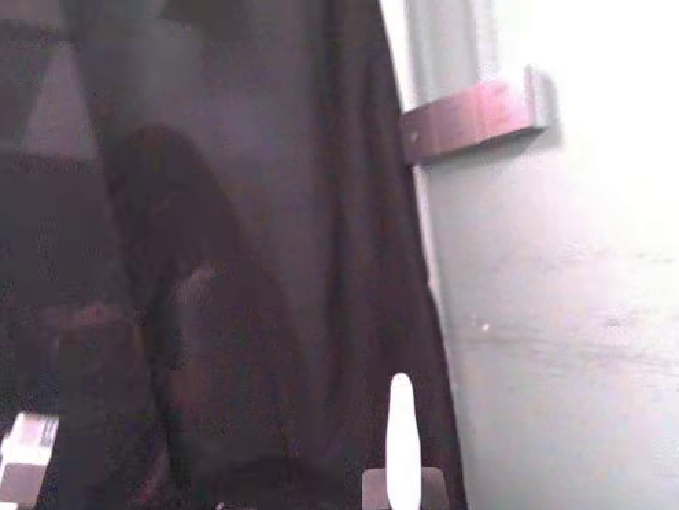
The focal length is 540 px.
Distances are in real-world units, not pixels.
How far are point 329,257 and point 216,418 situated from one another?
1.087ft

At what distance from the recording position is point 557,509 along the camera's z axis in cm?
81.8

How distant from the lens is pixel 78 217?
2.612 ft

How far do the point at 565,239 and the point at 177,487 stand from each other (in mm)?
713

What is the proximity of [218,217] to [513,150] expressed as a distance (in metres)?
0.473

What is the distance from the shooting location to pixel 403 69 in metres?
0.955

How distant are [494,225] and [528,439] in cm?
35.3

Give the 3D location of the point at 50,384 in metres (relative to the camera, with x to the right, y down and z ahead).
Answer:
(-0.415, 0.187, 0.782)

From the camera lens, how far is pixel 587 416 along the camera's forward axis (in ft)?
2.499

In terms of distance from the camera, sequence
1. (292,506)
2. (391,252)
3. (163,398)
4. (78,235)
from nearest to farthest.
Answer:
1. (292,506)
2. (78,235)
3. (163,398)
4. (391,252)

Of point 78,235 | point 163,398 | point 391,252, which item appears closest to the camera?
point 78,235

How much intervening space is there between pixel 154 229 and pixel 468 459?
2.210 ft

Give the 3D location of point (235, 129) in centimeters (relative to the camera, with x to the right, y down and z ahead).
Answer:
(-16.7, -20.2, 89.4)

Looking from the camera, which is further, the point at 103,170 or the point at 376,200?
the point at 376,200

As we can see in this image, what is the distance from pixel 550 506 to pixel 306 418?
42.8cm

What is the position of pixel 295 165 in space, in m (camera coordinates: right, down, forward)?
(-0.073, -0.151, 0.927)

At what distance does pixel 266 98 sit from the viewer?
0.910 metres

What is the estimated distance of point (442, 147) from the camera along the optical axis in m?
0.881

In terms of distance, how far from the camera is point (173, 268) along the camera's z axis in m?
0.858

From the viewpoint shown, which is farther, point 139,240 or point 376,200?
point 376,200

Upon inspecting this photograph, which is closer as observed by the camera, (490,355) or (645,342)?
(645,342)

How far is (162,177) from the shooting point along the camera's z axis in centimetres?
84.8

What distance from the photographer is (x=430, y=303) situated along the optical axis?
3.107 ft
